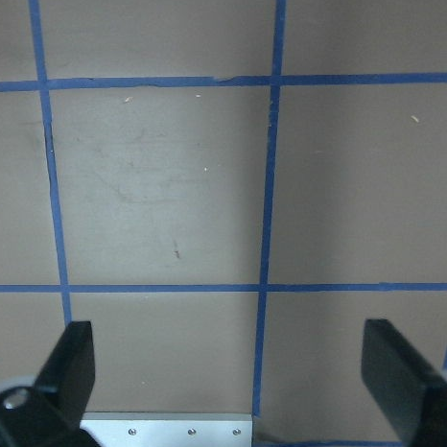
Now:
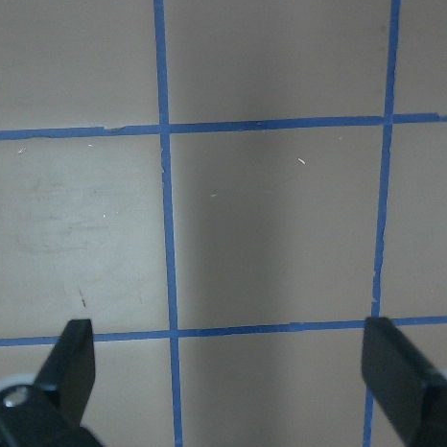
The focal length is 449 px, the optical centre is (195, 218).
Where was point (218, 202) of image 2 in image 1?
[322, 159]
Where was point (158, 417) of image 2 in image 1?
[241, 366]
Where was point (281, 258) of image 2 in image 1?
[380, 218]
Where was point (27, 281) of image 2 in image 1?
[125, 231]
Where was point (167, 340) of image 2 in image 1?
[256, 293]
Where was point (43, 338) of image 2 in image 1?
[134, 286]
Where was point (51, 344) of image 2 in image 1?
[144, 292]
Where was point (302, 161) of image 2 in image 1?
[416, 119]
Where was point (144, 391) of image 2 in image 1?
[230, 341]
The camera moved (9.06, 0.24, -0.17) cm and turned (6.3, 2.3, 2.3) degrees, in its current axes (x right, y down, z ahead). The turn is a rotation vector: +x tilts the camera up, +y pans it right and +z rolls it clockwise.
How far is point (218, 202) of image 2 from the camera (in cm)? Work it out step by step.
Same point in image 1: (322, 159)
Lens distortion: small
Without the rotation = (322, 159) rotated by (-6.3, -2.3, -2.3) degrees = (300, 204)
Shift in x = 300 - 218 = 82 px
Pixels from centre = 300 - 195 = 105 px
Depth = (focal length * move right - pixels from centre * move ahead) / shift = (449 * 9.06 - 105 * (-0.17)) / 82 = (4067.94 - (-17.85)) / 82 = 4085.79 / 82 = 49.8 cm
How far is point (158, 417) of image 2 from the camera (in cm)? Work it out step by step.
Same point in image 1: (241, 366)
Lens distortion: small
Without the rotation = (241, 366) rotated by (-6.3, -2.3, -2.3) degrees = (232, 421)
Shift in x = 232 - 158 = 74 px
Pixels from centre = 232 - 195 = 37 px
Depth = (focal length * move right - pixels from centre * move ahead) / shift = (449 * 9.06 - 37 * (-0.17)) / 74 = (4067.94 - (-6.29)) / 74 = 4074.23 / 74 = 55.1 cm
